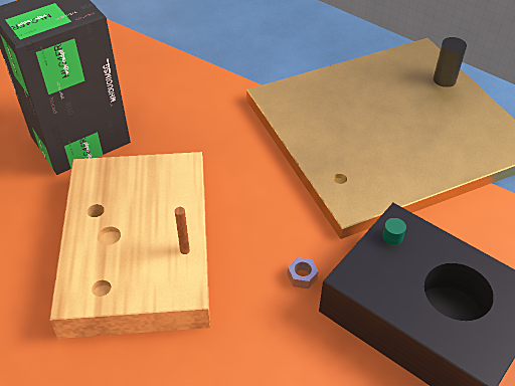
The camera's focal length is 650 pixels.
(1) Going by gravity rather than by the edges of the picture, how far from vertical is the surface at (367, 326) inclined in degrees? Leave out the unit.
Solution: 0
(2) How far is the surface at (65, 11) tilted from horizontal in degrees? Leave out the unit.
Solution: 0
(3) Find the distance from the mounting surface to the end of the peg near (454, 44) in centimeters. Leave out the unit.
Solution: 3
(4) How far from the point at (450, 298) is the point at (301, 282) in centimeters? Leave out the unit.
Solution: 7
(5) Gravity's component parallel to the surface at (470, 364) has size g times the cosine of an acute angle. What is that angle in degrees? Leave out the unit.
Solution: 90
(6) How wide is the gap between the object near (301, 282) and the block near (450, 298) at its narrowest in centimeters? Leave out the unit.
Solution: 1
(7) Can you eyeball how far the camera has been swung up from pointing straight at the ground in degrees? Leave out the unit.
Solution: 42
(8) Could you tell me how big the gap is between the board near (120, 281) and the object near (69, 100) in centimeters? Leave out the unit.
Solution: 1
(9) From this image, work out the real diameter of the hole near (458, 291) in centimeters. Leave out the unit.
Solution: 3
